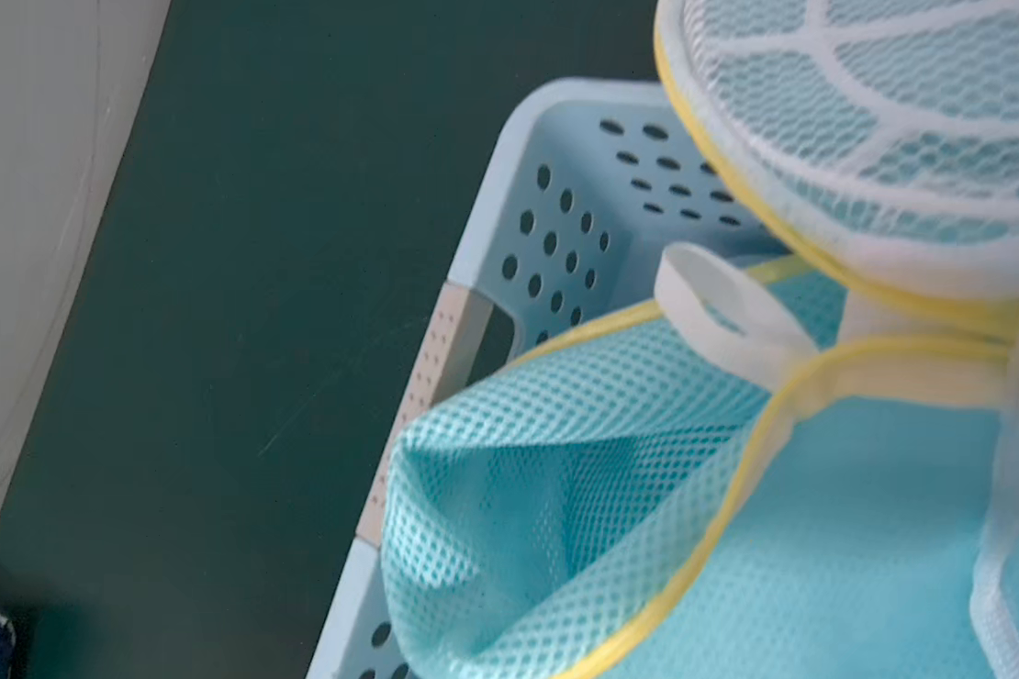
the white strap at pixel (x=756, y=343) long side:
35 millimetres
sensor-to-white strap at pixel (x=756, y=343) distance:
125 millimetres
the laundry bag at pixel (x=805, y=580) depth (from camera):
151 millimetres
